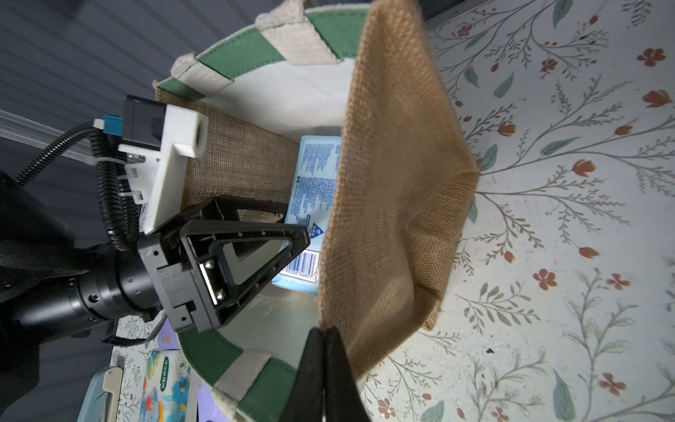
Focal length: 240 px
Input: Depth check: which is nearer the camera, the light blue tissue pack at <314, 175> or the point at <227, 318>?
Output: the point at <227, 318>
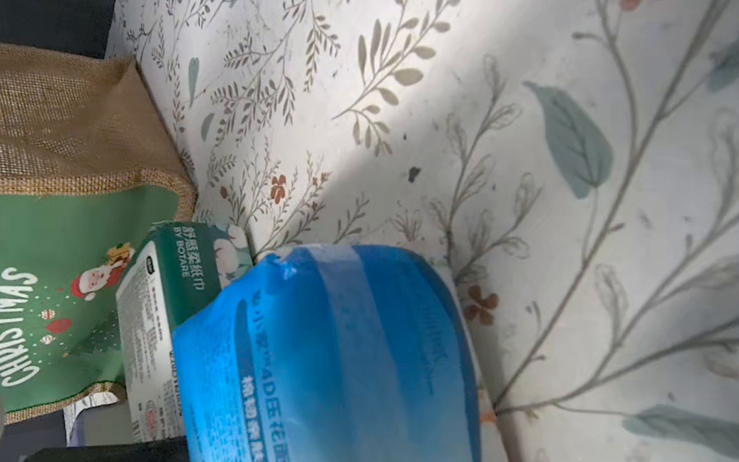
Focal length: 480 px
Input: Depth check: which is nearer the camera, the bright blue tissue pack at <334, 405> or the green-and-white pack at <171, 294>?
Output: the bright blue tissue pack
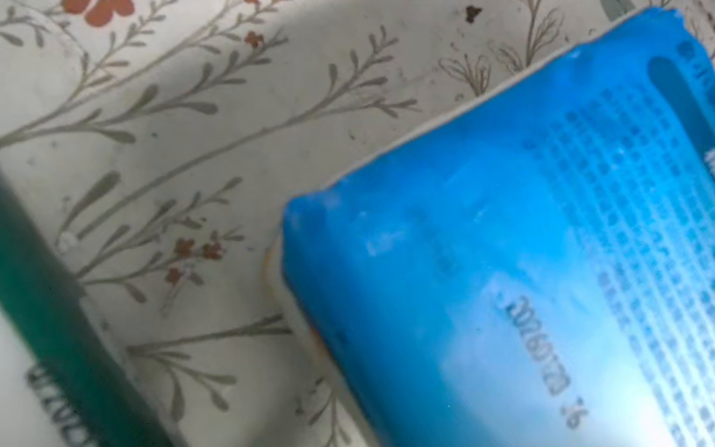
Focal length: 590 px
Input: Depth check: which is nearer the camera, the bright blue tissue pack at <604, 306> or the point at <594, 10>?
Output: the bright blue tissue pack at <604, 306>
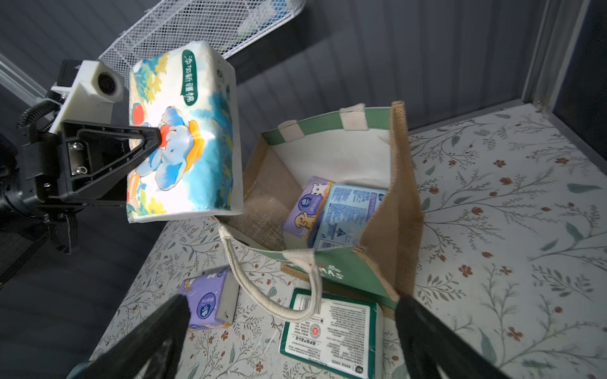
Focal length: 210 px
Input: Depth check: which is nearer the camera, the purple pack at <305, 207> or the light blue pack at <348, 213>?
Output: the light blue pack
